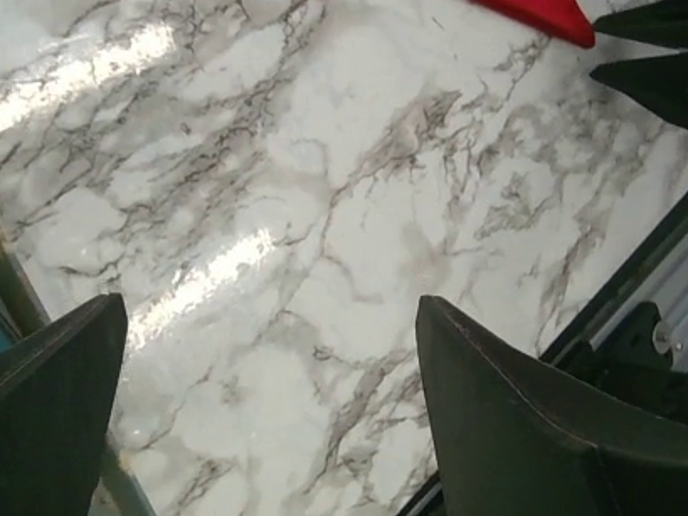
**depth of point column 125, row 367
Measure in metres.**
0.318 metres.

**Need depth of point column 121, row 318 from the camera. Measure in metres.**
0.147 metres.

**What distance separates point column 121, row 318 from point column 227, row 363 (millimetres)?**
210 millimetres.

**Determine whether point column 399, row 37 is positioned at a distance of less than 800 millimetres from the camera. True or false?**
True.

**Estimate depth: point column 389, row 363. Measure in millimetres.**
422 millimetres.

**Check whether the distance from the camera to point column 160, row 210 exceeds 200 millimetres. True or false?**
True.

